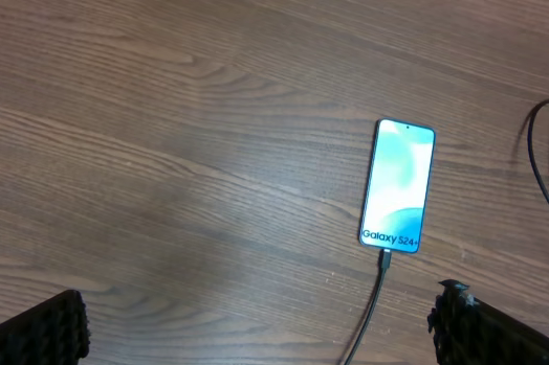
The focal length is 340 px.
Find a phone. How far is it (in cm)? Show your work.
Pixel: (390, 230)
Edges: (387, 248), (408, 124)
Apparent size = sqrt((408 - 387)^2 + (248 - 124)^2) = 126 px
Real size: about 15.4 cm
Distance from the camera = focal length * real size / apparent size = 340 * 15.4 / 126 = 41.6 cm
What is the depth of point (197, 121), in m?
0.403
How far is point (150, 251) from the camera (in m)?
0.389
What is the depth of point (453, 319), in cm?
8.6
